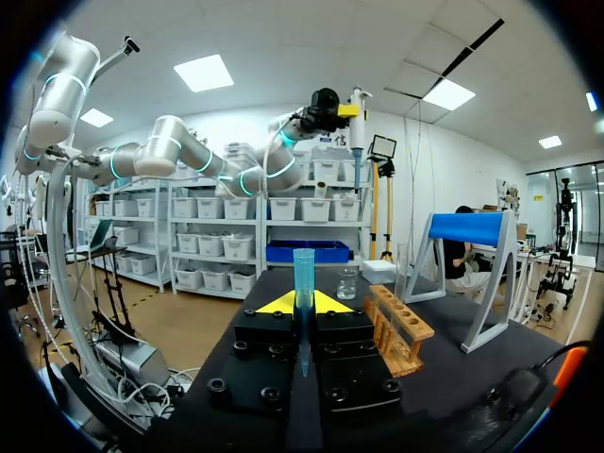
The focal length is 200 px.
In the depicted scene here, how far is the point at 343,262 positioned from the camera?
1994 millimetres

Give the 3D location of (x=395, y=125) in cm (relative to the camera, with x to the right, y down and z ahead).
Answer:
(137.7, -145.8, 257.8)

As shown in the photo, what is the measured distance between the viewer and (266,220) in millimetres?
2044

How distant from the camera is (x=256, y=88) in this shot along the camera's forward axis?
2.093 metres

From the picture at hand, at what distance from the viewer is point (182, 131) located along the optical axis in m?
0.492

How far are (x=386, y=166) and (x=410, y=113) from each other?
127.1 cm

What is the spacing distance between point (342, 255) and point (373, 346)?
197.3 centimetres

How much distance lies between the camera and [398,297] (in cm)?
31.8

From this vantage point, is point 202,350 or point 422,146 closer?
point 202,350

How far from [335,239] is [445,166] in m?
2.229

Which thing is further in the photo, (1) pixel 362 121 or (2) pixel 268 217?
(2) pixel 268 217

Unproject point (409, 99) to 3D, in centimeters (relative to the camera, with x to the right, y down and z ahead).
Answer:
(140.8, -164.9, 208.5)

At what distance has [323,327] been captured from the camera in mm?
74

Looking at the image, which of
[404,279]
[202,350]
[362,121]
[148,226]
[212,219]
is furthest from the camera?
[148,226]

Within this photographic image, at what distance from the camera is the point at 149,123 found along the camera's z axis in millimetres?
2429

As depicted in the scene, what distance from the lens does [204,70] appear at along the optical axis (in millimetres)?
1522

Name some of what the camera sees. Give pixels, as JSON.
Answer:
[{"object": "rack", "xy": [401, 326]}]

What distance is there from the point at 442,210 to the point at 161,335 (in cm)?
382.6
